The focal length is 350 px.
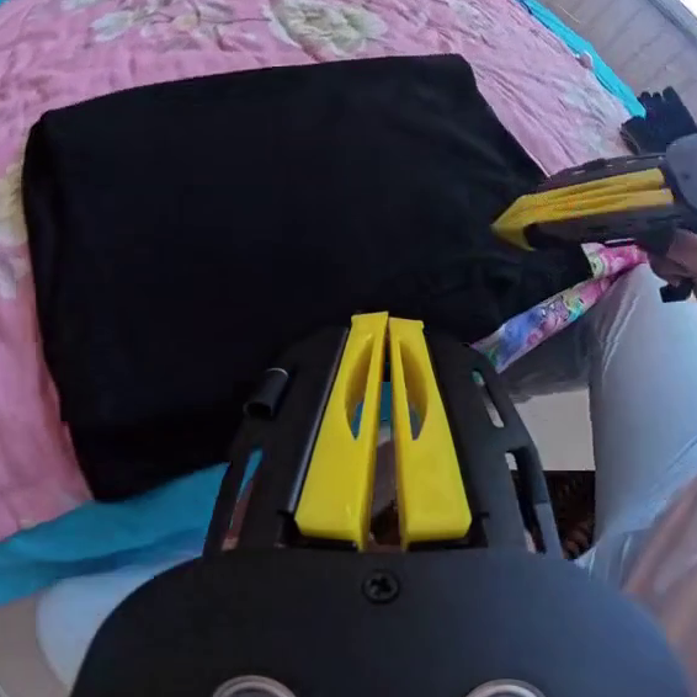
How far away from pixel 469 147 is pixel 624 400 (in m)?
0.330

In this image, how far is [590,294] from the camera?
0.392m

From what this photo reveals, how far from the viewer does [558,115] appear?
40.2 centimetres

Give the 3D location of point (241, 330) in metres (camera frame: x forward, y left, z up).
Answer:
(0.209, 0.066, 0.010)

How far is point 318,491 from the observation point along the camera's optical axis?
0.070 metres

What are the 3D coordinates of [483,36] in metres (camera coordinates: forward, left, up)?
(0.434, -0.227, 0.564)

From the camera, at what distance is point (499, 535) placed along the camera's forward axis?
0.058m

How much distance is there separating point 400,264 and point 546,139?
326 millimetres

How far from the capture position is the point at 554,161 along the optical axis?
348mm

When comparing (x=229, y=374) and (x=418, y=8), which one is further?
(x=418, y=8)

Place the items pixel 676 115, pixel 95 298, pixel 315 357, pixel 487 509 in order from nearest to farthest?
pixel 487 509 < pixel 315 357 < pixel 95 298 < pixel 676 115

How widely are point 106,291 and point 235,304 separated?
0.083 meters

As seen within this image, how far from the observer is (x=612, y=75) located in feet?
2.019

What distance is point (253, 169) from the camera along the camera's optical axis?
0.233 meters

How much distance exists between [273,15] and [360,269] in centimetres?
40.0

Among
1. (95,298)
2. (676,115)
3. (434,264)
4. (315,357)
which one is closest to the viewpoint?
(315,357)

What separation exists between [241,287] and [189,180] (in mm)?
90

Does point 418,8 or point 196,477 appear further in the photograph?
point 418,8

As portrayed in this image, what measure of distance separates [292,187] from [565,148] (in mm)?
397

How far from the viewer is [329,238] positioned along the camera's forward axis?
23.8 centimetres

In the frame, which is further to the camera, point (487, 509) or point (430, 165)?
point (430, 165)

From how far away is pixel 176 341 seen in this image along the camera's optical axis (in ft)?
0.643

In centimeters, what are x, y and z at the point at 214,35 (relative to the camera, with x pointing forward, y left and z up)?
(28.4, 17.1, 35.2)
